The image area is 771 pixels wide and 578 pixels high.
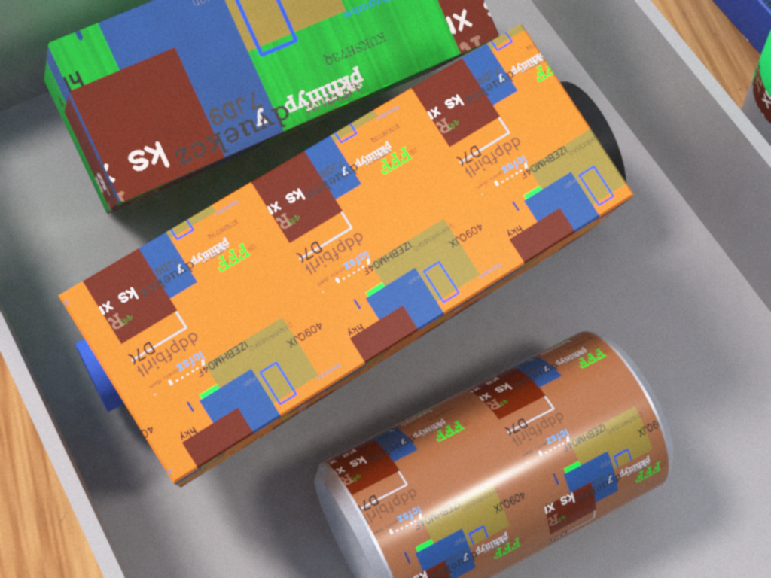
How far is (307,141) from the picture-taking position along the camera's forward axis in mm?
634

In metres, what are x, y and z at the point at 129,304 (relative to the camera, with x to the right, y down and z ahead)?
(-0.085, 0.005, 0.458)

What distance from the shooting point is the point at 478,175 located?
0.479 m

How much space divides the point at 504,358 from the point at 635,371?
0.281 ft

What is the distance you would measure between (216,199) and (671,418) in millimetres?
221

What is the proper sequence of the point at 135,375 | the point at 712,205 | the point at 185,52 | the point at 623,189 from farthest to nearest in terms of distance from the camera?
the point at 712,205 → the point at 185,52 → the point at 623,189 → the point at 135,375

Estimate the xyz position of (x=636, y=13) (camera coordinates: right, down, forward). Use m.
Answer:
(0.106, -0.117, 0.585)

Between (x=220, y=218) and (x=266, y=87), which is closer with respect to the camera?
(x=220, y=218)

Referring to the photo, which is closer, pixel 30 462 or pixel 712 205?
pixel 30 462

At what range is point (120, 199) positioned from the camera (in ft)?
1.728

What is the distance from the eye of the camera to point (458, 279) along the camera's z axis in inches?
18.57

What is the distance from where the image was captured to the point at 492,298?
59.4cm

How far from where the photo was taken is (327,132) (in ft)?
2.086

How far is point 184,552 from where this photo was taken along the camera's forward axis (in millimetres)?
540

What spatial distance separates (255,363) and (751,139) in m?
0.224

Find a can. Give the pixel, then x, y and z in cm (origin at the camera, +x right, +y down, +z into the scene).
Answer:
(500, 466), at (4.1, 6.3, 48.8)

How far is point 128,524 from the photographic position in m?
0.545

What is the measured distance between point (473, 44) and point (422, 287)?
0.451 ft
